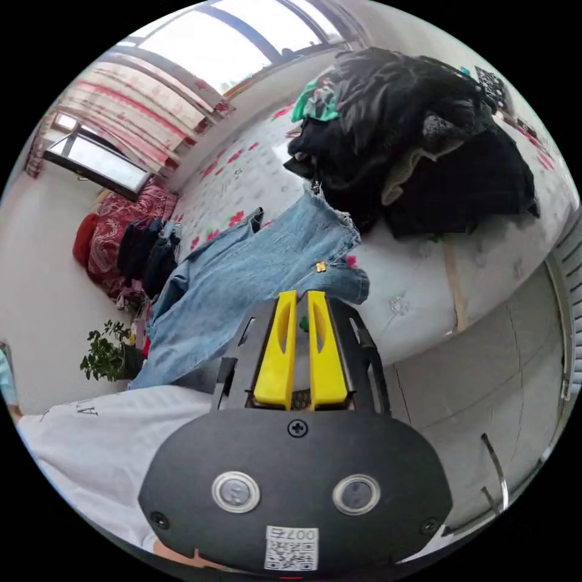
In this picture, how far from the camera is the surface at [348, 154]? About 25.1 cm.
From the camera, how far is the surface at [434, 333]? About 21.9 cm.
Need depth of the surface at [255, 446] from the camera. About 4.0 cm.
